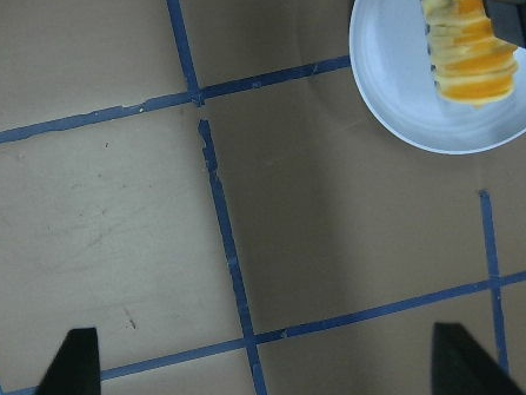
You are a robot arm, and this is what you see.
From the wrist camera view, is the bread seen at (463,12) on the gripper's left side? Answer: no
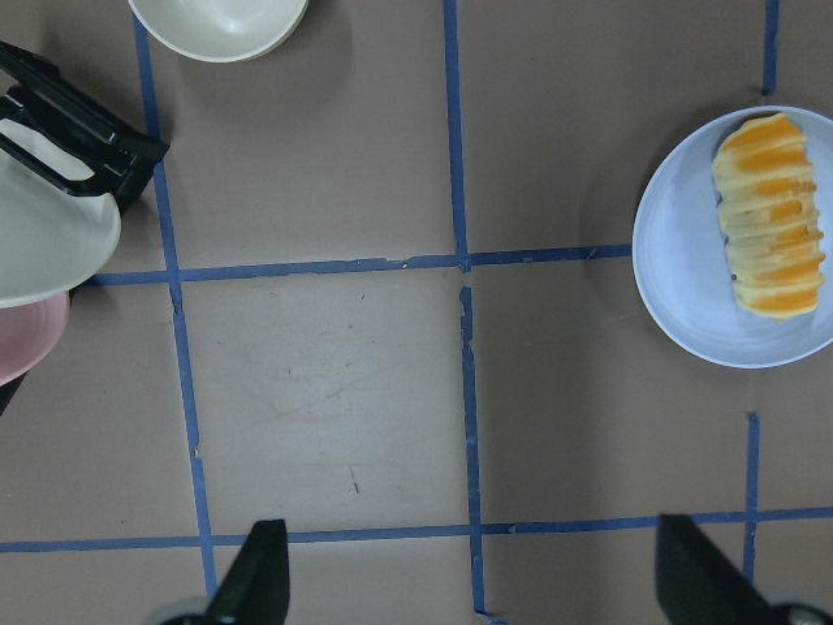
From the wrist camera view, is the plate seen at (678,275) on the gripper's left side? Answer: no
